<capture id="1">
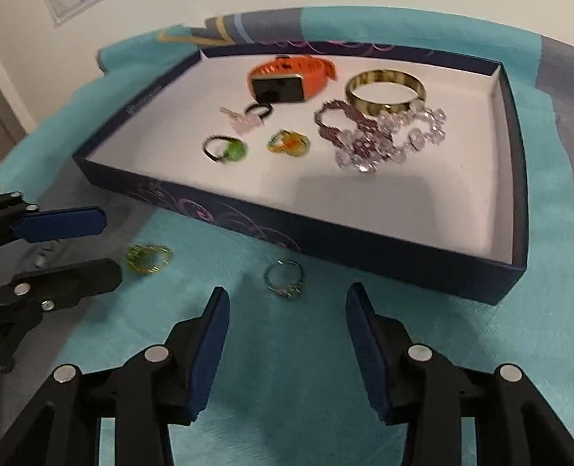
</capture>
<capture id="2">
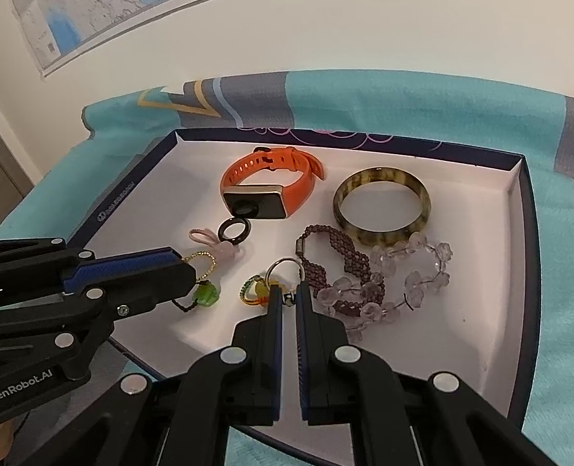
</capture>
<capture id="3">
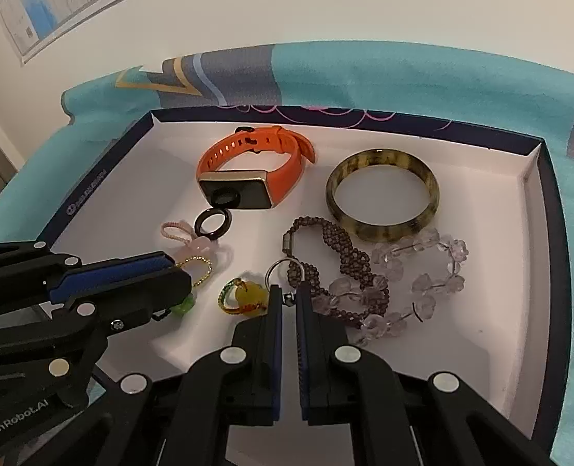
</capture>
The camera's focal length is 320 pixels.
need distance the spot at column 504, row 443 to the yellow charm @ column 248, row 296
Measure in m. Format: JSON {"estimate_m": 0.117}
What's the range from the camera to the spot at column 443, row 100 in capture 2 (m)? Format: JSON {"estimate_m": 0.217}
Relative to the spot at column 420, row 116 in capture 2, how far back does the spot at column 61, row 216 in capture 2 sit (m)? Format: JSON {"estimate_m": 0.070}
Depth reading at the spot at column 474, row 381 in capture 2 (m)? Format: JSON {"estimate_m": 0.116}
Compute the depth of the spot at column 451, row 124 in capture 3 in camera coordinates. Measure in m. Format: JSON {"estimate_m": 0.151}
